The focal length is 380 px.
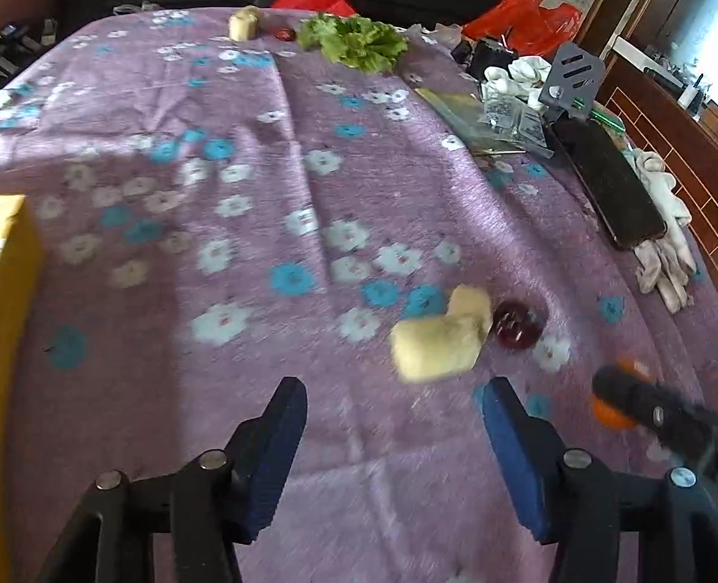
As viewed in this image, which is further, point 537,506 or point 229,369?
point 229,369

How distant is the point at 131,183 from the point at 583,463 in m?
0.270

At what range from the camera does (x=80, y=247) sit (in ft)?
0.582

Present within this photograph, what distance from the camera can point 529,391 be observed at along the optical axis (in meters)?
0.186

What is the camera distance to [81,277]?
168 mm

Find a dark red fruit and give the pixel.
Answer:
[514,324]

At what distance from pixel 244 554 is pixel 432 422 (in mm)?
105

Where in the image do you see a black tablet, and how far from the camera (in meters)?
[607, 180], 0.304 meters

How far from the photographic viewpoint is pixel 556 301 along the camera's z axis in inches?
8.50

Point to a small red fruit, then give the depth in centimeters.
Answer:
[284, 34], 37.6 centimeters

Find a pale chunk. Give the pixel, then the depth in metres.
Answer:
(244,24), 0.351 metres

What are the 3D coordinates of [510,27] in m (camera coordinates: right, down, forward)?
(0.410, -0.753, 0.813)

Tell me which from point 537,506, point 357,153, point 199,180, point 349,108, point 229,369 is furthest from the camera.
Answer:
point 349,108

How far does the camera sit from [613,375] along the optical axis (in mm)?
137

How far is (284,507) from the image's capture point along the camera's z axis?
135mm

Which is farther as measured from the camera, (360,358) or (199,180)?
(199,180)

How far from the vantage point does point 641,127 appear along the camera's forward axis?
2.744ft

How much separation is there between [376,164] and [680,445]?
9.83 inches

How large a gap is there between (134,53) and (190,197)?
0.286m

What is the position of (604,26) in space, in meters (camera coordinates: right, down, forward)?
(0.951, -1.077, 0.991)

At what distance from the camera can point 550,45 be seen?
2.739ft

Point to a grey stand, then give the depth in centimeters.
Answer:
(572, 78), 29.3 centimeters

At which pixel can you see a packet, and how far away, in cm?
(491,118), 30.5 cm
